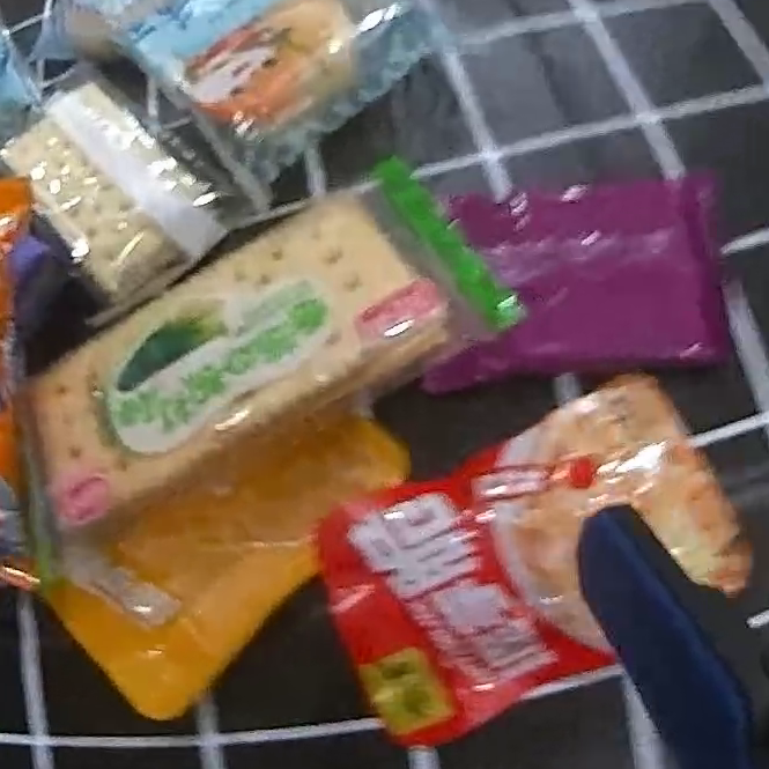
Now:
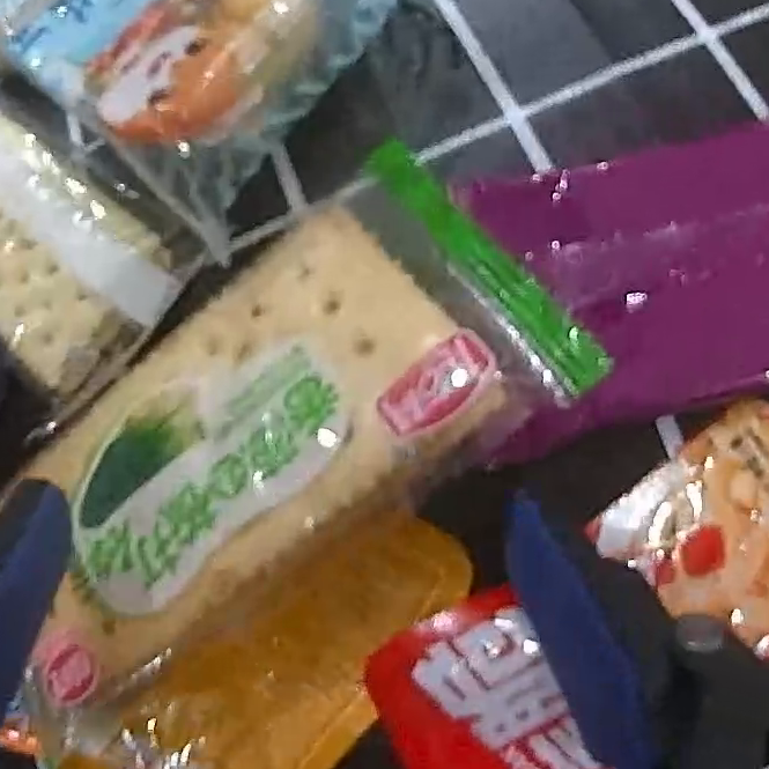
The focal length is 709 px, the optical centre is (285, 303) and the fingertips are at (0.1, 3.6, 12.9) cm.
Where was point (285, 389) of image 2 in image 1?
[291, 306]
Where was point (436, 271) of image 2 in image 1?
[411, 246]
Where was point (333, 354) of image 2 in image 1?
[330, 287]
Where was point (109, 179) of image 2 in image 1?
[181, 149]
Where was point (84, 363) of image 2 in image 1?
[140, 276]
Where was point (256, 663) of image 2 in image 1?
[228, 515]
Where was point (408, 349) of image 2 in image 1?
[383, 289]
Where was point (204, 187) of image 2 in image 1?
[254, 166]
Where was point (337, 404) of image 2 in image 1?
[327, 318]
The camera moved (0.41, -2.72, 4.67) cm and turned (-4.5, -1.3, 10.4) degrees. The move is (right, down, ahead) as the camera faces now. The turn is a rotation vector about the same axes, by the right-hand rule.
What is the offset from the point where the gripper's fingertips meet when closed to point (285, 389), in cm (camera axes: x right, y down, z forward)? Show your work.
Same point in image 1: (291, 306)
Lens distortion: small
Corrected for the turn = (291, 306) rotated by (4.5, 1.3, -10.4) degrees = (302, 248)
Disparity in y = 248 - 389 = -141 px
Pixels from centre = 248 - 303 = -55 px
Depth = (focal length * move down - pixels from centre * move ahead) / disparity = (709 * (-2.72) - (-55) * 4.67) / (-141) = (-1928.48 - (-256.85)) / (-141) = -1671.63 / (-141) = 11.9 cm
Right of the camera = (x - centre x) * depth / focal length = (285 - 285) * 11.9 / 709 = 0.0 cm
Down from the camera = (y - centre y) * depth / focal length = (389 - 303) * 11.9 / 709 = 1.4 cm
From the fingertips = (right, down, depth) - fingertips = (0.0, 1.4, 11.9) - (0.1, 3.6, 12.9) = (-0.1, -2.2, -1.0) cm
Between the fingers? no
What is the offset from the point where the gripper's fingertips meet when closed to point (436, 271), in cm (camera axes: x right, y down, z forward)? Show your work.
Same point in image 1: (411, 246)
Lens distortion: small
Corrected for the turn = (411, 246) rotated by (4.5, 1.3, -10.4) degrees = (411, 166)
Disparity in y = 166 - 271 = -105 px
Pixels from centre = 166 - 303 = -137 px
Depth = (focal length * move down - pixels from centre * move ahead) / disparity = (709 * (-2.72) - (-137) * 4.67) / (-105) = (-1928.48 - (-639.79)) / (-105) = -1288.69 / (-105) = 12.3 cm
Right of the camera = (x - centre x) * depth / focal length = (436 - 285) * 12.3 / 709 = 2.6 cm
Down from the camera = (y - centre y) * depth / focal length = (271 - 303) * 12.3 / 709 = -0.6 cm
From the fingertips = (right, down, depth) - fingertips = (2.6, -0.6, 12.3) - (0.1, 3.6, 12.9) = (2.5, -4.2, -0.6) cm
Between the fingers? no
